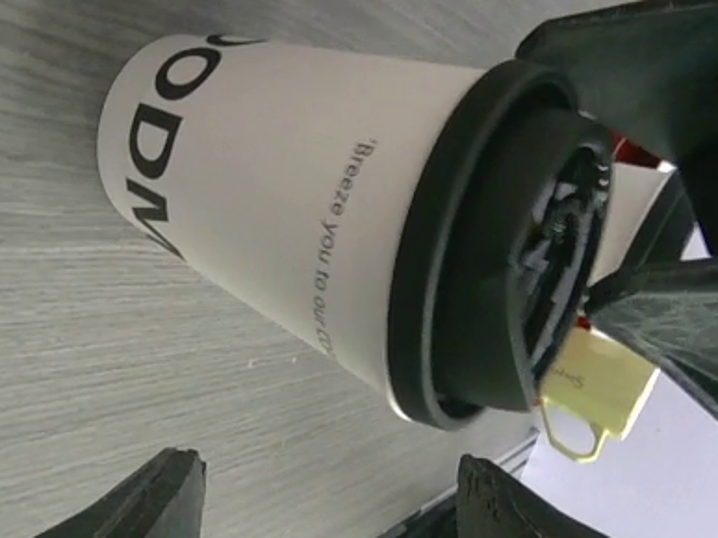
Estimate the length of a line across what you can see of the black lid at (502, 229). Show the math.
True size ≈ 8.2 cm
Edges: (443, 427), (551, 72)
Apparent size = sqrt((551 - 443)^2 + (427 - 72)^2) = 371 px
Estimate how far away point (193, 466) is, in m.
0.137
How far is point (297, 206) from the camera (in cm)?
16.3
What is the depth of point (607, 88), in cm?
19.8
